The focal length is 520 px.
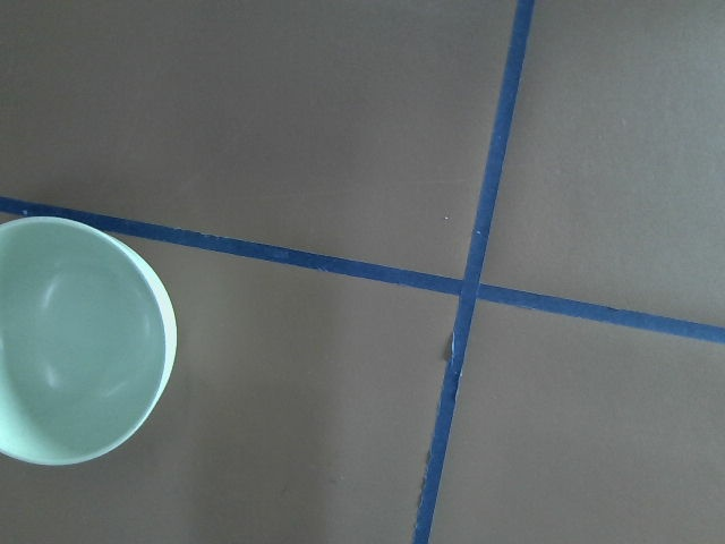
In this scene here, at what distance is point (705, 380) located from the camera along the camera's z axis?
1.061ft

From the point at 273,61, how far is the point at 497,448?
0.914ft

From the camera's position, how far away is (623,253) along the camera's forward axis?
1.050ft

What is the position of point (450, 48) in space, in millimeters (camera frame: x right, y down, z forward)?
(52, -134, 317)

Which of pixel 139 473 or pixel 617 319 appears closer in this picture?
pixel 617 319

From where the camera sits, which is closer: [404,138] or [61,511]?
[404,138]

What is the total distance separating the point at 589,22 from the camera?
1.024ft

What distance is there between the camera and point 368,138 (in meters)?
0.322

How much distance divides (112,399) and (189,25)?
9.29 inches

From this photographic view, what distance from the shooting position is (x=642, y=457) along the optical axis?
328 mm

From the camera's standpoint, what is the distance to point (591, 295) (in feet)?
1.059

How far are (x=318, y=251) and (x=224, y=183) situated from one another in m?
0.073

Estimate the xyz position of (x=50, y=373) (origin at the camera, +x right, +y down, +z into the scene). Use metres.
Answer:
(-0.199, 0.065, 0.331)

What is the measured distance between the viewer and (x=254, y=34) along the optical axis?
0.321 metres

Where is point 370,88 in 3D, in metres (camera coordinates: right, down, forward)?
(0.004, -0.111, 0.320)

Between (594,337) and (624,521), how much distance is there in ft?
0.395

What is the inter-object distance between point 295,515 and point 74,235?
221mm

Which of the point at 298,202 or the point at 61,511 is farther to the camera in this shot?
the point at 61,511

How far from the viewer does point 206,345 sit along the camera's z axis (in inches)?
13.24

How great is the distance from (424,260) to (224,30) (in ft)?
0.615

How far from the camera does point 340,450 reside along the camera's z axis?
33.6 centimetres
